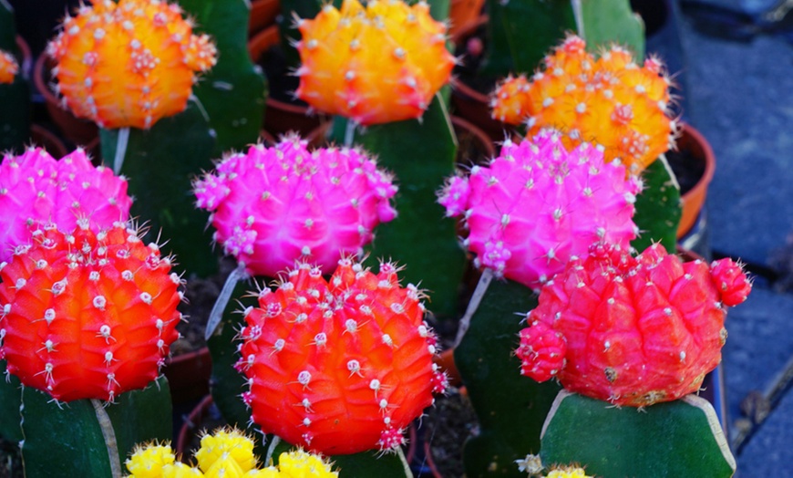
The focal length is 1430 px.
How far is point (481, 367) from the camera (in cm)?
36.1
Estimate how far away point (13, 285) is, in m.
0.31
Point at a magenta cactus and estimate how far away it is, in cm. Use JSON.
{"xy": [542, 206], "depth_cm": 33.2}
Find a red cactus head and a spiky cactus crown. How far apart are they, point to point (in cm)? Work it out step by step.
Red cactus head: at (338, 359), depth ≈ 29.2 cm
Spiky cactus crown: at (632, 324), depth ≈ 29.9 cm
Difference in the image plane ≈ 6.1 cm
Depth difference = 29.9 − 29.2 = 0.7 cm
Straight-line distance = √(difference in the image plane² + depth difference²) = √(6.1² + 0.7²) = 6.1 cm
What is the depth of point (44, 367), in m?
0.30
